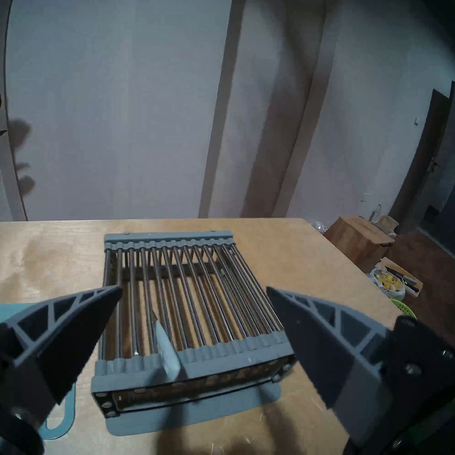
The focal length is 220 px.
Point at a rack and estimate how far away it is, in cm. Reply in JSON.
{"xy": [190, 301], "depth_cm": 26.3}
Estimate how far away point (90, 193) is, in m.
1.603
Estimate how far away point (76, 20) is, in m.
1.013
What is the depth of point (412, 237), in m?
2.673
